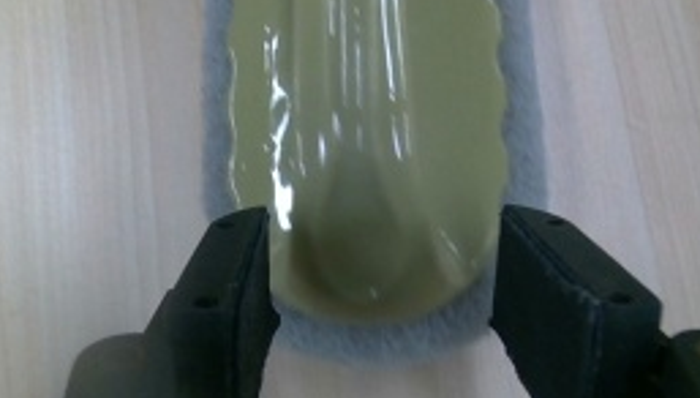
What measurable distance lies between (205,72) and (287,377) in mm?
89

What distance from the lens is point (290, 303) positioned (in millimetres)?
133

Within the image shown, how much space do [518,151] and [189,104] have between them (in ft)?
0.30

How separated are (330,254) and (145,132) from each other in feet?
0.26

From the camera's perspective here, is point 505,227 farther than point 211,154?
No

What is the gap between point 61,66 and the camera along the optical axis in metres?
0.18

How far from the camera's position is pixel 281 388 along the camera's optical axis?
155mm

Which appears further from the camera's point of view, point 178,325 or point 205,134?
point 205,134

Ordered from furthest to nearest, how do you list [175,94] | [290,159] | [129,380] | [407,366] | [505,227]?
[175,94] > [407,366] > [290,159] > [505,227] > [129,380]

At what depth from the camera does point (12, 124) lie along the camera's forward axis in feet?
0.58

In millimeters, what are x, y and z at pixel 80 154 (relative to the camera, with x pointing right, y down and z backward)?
(-80, -13, -172)

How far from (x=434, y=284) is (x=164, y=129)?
0.09 meters

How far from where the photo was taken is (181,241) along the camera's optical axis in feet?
0.54

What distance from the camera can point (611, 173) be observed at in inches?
6.08

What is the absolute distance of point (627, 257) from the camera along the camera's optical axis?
150 millimetres

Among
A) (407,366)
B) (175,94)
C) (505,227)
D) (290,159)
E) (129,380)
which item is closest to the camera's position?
(129,380)

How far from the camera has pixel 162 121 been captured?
172 millimetres

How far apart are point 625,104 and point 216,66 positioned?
0.363ft

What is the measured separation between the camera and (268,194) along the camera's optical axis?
0.13 m

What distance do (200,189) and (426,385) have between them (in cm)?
8.2

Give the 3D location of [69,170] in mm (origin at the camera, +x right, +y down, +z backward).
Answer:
(-83, -8, -172)

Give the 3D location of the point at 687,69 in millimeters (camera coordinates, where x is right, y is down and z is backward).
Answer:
(87, -33, -156)
